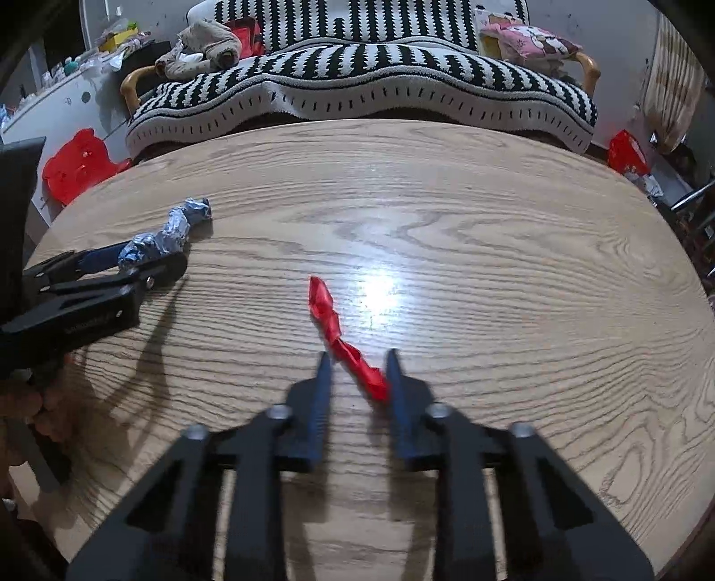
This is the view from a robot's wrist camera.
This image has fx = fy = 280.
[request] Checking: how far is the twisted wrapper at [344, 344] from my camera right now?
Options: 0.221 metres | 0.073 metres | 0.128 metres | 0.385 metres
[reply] 0.128 metres
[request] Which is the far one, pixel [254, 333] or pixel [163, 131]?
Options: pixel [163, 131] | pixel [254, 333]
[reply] pixel [163, 131]
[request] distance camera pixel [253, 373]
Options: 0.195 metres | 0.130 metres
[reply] 0.130 metres
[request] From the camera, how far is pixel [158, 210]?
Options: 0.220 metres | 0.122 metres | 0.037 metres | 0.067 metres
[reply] 0.220 metres
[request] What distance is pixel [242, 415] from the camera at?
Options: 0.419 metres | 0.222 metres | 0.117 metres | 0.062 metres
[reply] 0.117 metres
